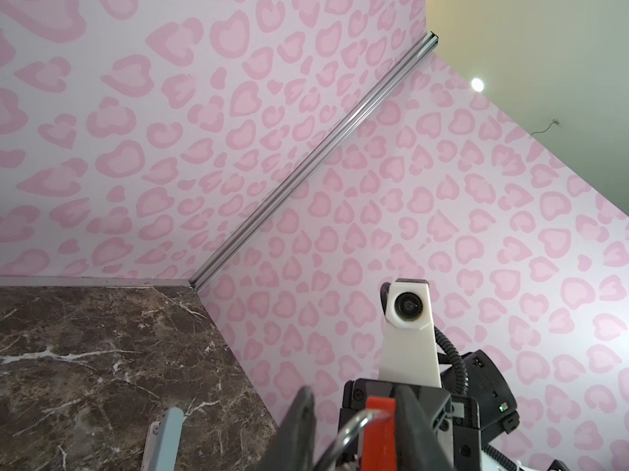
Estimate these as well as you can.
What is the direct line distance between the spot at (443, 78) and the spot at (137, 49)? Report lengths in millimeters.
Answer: Around 724 mm, point to point.
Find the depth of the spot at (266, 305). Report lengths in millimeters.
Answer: About 910 mm from the camera.
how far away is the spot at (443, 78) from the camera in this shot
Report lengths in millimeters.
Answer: Somewhere near 814 mm.
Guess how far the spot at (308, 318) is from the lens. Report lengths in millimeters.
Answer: It's about 865 mm away.
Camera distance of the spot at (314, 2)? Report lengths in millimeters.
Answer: Maybe 559 mm.
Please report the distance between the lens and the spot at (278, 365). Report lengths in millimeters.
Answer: 873 mm.
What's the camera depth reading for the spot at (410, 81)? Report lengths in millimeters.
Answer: Close to 842 mm.
